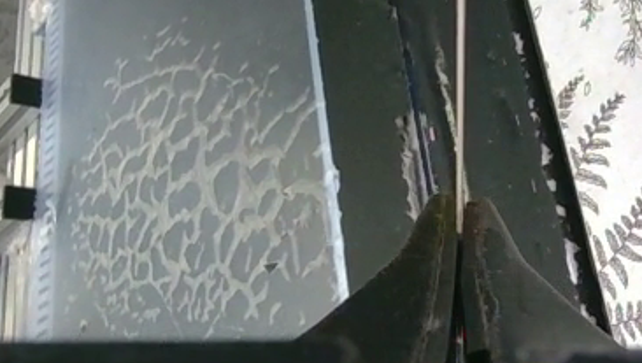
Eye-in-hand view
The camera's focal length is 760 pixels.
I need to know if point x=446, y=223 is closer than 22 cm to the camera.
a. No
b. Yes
b. Yes

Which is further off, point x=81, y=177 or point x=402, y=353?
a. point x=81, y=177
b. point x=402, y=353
a. point x=81, y=177

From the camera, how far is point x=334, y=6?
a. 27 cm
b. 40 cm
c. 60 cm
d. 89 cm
b. 40 cm

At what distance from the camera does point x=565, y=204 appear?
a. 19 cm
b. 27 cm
b. 27 cm

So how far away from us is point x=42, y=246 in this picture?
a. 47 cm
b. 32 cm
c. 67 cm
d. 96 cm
c. 67 cm

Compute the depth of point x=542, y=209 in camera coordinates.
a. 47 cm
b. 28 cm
b. 28 cm

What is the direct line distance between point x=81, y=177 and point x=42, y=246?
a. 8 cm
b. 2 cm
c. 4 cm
a. 8 cm

